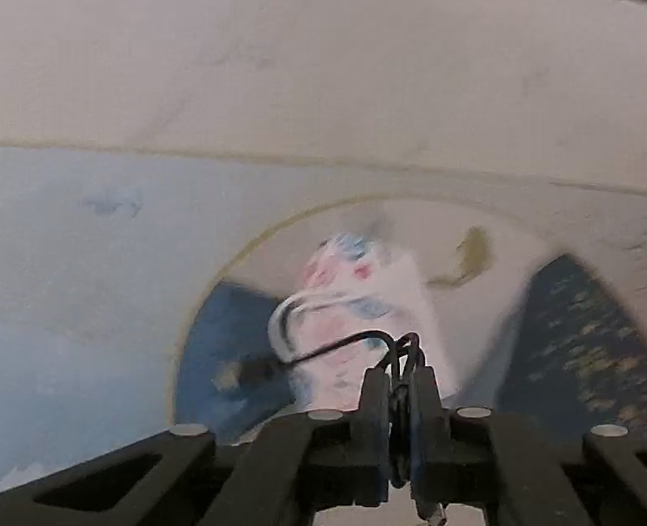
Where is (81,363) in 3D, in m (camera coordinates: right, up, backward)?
(-0.110, -0.046, -0.266)

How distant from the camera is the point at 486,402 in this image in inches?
10.97

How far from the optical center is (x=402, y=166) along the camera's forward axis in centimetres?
36.2

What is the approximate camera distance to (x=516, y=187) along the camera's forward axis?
0.364 m

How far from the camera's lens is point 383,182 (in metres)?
0.353

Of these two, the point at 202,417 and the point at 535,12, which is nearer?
the point at 202,417

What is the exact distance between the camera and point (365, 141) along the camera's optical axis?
0.370 m

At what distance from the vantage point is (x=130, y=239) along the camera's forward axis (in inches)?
12.14

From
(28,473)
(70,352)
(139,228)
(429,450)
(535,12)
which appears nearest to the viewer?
(429,450)

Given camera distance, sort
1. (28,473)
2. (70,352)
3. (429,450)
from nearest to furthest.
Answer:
1. (429,450)
2. (28,473)
3. (70,352)

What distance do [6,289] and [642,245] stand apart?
363mm

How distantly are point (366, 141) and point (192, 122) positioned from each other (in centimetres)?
10.6

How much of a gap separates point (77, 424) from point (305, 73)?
0.866ft

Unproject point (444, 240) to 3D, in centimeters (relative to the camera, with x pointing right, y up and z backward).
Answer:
(6.5, 1.2, -33.3)

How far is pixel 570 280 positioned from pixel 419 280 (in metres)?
0.090

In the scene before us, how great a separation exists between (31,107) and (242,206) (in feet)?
0.525

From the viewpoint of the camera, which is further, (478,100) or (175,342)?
(478,100)

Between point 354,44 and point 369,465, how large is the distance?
0.383 meters

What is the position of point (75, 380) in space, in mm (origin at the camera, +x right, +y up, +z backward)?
(-112, -53, -261)

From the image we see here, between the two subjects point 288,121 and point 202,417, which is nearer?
point 202,417

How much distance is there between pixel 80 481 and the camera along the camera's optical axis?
0.264 ft

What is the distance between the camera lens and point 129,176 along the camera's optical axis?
33.3 centimetres

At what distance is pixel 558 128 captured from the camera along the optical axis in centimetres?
40.5
